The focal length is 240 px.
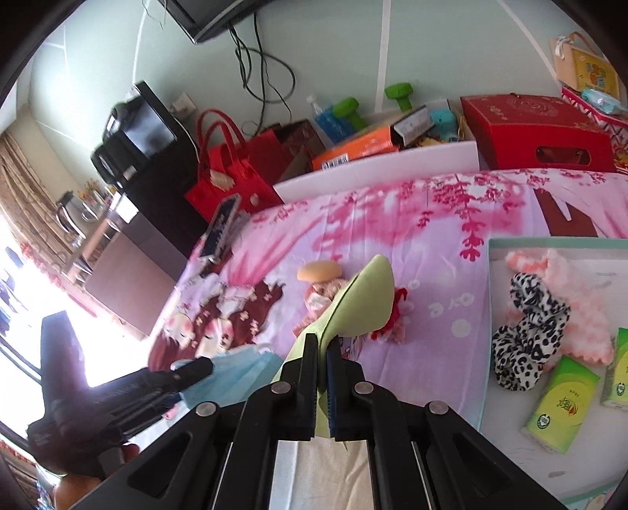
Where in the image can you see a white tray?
(491, 298)

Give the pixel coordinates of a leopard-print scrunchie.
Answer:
(526, 326)

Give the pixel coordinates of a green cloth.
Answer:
(361, 304)

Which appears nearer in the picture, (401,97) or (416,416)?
(416,416)

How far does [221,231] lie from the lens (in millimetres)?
475

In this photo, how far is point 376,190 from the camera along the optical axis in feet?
1.205

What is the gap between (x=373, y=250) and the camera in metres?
0.292

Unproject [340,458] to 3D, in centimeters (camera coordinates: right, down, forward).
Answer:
(1.9, 15.3, 16.1)

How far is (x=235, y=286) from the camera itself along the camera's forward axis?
384 millimetres

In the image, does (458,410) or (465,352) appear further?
(465,352)

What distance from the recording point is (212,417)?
6.2cm

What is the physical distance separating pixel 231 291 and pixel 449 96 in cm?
69.1

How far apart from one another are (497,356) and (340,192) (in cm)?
38.7

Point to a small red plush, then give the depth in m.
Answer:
[397, 318], 0.217 m

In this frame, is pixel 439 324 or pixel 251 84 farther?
pixel 251 84

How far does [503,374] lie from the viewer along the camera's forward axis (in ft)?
0.413

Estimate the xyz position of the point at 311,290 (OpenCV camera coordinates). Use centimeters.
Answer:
(-0.8, 1.5, 27.7)

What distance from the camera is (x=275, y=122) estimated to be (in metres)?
0.639

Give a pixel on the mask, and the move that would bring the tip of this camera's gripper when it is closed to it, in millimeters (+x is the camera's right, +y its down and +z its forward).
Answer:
[240, 371], offset (-70, 46, 64)

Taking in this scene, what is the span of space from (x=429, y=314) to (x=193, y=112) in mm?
944

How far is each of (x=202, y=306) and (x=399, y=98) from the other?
63.4 cm

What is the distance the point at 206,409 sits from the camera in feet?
0.215
